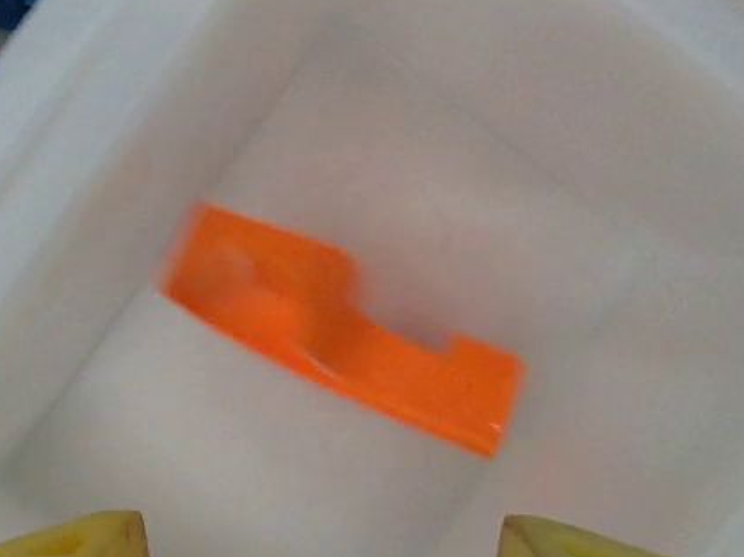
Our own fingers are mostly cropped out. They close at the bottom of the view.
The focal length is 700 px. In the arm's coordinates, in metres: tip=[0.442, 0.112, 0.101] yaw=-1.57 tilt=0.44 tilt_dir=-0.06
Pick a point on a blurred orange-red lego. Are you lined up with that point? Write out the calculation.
Blurred orange-red lego: at (346, 330)
Going straight down, the gripper lands at: (314, 423)
Offset right in the picture ≈ 0.006 m
Offset up in the picture ≈ 0.025 m
Picture right, in the arm's axes = (cos(yaw), sin(yaw)) = (cos(-1.57), sin(-1.57)) = (0.001, -1.000)
Picture up, in the arm's axes = (-sin(yaw), cos(yaw)) = (1.000, 0.001)
Move = offset right × picture right + offset up × picture up = 0.006 × (0.001, -1.000) + 0.025 × (1.000, 0.001) = (0.025, -0.006) m
Target = tip + move = (0.442, 0.112) + (0.025, -0.006) = (0.467, 0.106) m
Length of the move = √(0.025² + (-0.006)²) = 0.026 m
Lined up (within 0.02 m)? 0.026 ≥ 0.02, so no
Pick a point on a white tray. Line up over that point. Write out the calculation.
White tray: at (89, 210)
Going straight down, the gripper lands at: (314, 423)
Offset right in the picture ≈ -0.034 m
Offset up in the picture ≈ 0.045 m
Picture right, in the arm's axes = (cos(yaw), sin(yaw)) = (cos(-1.57), sin(-1.57)) = (0.001, -1.000)
Picture up, in the arm's axes = (-sin(yaw), cos(yaw)) = (1.000, 0.001)
Move = offset right × picture right + offset up × picture up = -0.034 × (0.001, -1.000) + 0.045 × (1.000, 0.001) = (0.045, 0.034) m
Target = tip + move = (0.442, 0.112) + (0.045, 0.034) = (0.487, 0.146) m
Length of the move = √(0.045² + 0.034²) = 0.056 m
Lined up before the move (within 0.02 m)? 0.056 ≥ 0.02, so no
